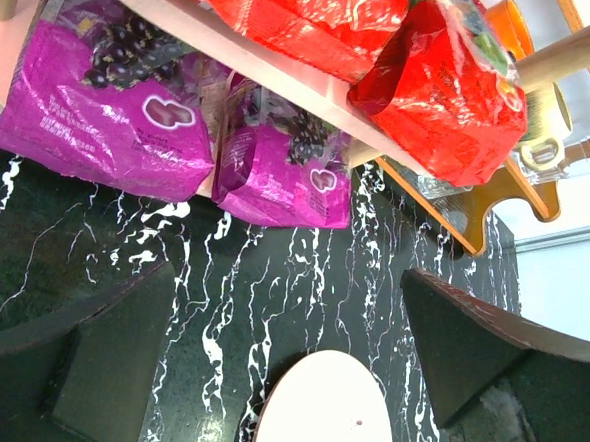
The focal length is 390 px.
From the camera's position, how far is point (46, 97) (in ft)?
0.711

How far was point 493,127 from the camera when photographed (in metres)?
0.247

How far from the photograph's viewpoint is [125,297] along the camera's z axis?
0.331ft

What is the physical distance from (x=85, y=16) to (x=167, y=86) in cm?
6.2

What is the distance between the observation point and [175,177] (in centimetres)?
27.1

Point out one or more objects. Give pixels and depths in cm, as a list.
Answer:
- purple bags (104, 107): 24.0 cm

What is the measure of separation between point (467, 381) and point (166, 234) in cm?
30.0

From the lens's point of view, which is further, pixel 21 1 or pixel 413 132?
pixel 21 1

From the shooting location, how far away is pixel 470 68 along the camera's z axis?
9.17 inches

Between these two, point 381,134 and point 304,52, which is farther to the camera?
point 381,134

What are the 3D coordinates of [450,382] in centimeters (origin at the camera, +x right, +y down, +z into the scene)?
(4.3, 4.4, 10.6)

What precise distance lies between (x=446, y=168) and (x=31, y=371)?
249 mm

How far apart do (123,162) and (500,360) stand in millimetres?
239

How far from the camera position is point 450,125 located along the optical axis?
23.1cm

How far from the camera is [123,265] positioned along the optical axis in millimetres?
317

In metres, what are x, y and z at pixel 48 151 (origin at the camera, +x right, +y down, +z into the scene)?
(-0.147, -0.042, 0.231)

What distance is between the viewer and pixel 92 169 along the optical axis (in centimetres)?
24.6
